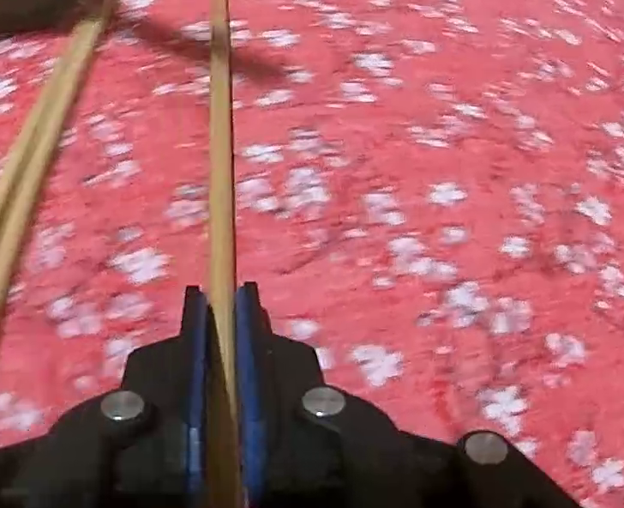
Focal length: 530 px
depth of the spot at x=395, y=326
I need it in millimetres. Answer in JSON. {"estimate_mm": 135}
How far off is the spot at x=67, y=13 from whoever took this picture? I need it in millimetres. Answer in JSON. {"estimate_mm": 195}
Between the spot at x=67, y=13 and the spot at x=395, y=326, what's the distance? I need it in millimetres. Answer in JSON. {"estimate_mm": 187}
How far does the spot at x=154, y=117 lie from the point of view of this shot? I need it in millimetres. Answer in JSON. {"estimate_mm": 165}
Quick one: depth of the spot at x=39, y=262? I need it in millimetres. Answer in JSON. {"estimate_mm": 133}
